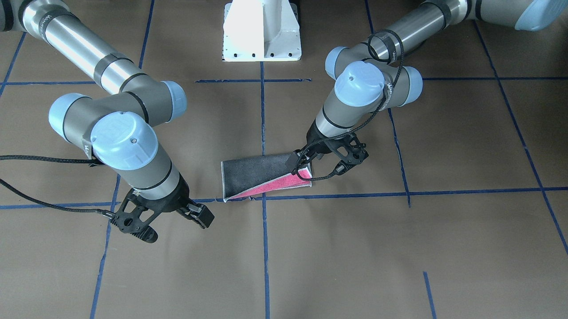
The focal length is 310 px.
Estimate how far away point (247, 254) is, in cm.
77.7
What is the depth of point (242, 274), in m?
0.752
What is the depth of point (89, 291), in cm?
72.5
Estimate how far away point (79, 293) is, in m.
0.723
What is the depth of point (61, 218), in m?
0.789
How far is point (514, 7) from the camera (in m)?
0.655
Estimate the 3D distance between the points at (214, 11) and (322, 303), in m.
1.026
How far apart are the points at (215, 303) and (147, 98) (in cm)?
49.0
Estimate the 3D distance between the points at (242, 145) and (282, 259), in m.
0.339
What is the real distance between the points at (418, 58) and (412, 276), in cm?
72.8
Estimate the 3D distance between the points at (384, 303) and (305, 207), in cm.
30.0
